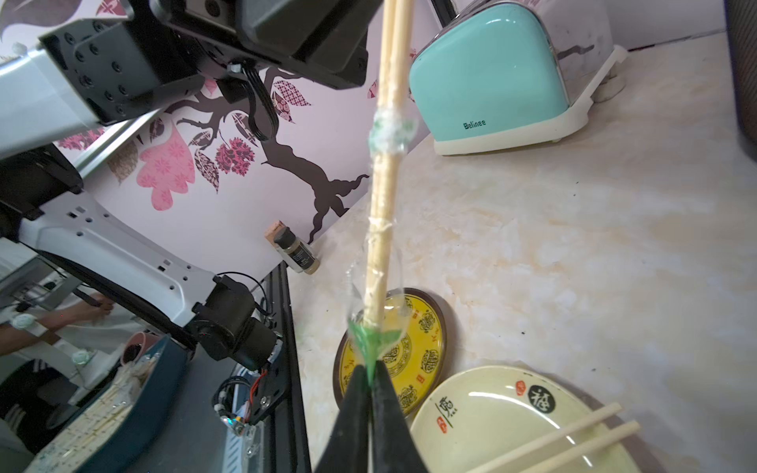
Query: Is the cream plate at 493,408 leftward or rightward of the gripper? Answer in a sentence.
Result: I'm going with right.
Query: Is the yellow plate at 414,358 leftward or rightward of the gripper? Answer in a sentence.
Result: I'm going with right.
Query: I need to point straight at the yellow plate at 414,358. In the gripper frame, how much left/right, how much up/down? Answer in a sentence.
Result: You'd move 47 mm to the right and 160 mm down.
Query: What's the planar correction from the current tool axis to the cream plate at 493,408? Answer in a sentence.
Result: In the tool frame, pointing the fingers straight at the cream plate at 493,408 calls for a shift of 98 mm to the right and 128 mm down.
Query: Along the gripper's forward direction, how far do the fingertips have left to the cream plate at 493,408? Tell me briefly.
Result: 68 mm in the pointing direction.
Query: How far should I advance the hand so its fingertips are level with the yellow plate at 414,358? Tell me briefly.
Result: Around 136 mm to go.
